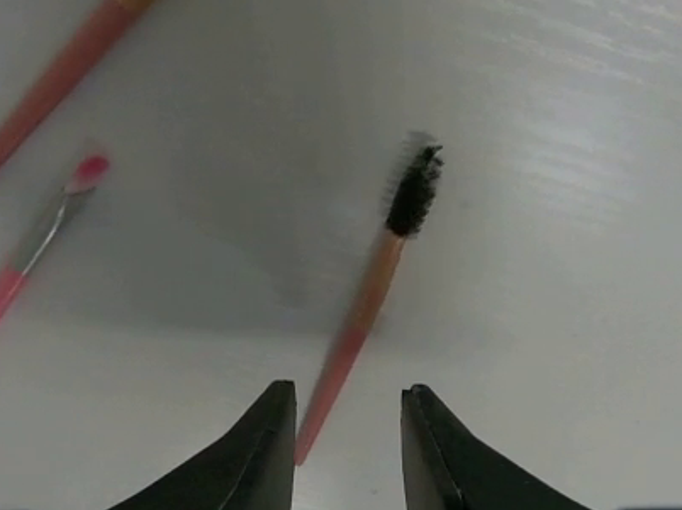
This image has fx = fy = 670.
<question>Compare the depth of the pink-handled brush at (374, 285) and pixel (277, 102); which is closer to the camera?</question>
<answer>Pixel (277, 102) is closest.</answer>
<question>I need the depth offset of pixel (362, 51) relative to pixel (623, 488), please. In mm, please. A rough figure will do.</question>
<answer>Estimated -87 mm.</answer>
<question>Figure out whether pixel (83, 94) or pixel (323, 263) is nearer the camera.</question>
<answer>That's pixel (83, 94).</answer>
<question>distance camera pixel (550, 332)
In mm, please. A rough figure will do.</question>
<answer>162 mm or so.</answer>
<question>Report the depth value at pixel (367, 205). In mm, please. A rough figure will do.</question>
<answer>Looks like 141 mm.</answer>
